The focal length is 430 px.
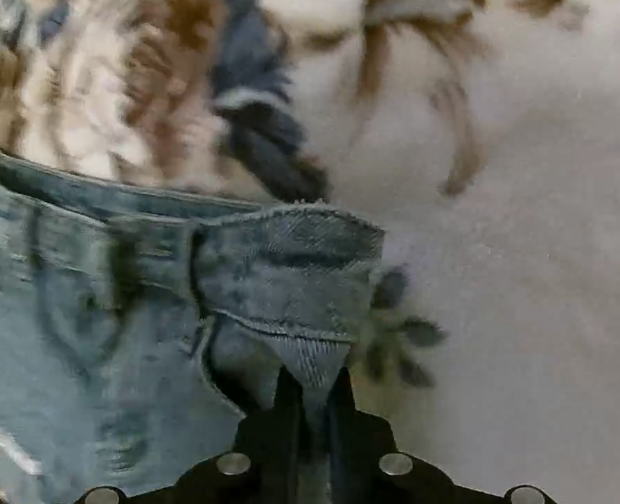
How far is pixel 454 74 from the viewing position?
11.6cm

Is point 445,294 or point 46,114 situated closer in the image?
point 445,294

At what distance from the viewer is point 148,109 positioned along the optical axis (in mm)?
166

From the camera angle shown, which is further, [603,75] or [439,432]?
[439,432]

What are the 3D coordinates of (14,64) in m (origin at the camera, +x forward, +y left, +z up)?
(0.221, 0.203, 0.131)

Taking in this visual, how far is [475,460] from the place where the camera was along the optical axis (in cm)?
12.3

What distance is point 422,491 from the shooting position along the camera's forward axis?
0.06 meters

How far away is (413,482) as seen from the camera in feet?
0.21

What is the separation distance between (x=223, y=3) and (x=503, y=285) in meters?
0.15

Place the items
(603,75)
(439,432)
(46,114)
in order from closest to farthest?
(603,75) → (439,432) → (46,114)

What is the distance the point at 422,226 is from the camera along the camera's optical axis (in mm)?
125

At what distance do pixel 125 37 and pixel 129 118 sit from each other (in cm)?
4.4

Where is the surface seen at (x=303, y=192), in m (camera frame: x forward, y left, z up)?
(0.141, 0.002, 0.020)

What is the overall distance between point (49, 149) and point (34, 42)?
8.8cm

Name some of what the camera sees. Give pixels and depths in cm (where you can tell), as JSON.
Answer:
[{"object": "shorts", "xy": [95, 326]}, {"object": "floral bedspread", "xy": [559, 188], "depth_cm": 10.6}]

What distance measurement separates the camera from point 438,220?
4.81 inches

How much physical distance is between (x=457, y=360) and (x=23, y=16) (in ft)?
1.10

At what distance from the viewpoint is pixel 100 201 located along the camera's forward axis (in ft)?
0.57
